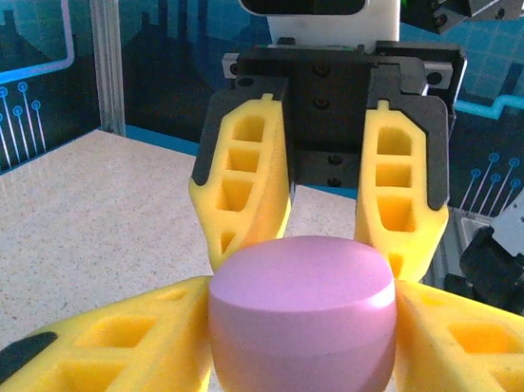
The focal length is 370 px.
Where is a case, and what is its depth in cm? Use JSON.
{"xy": [301, 316], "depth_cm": 6.1}
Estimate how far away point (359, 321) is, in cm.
6.4
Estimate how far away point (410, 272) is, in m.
0.102
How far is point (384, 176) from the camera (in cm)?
11.5
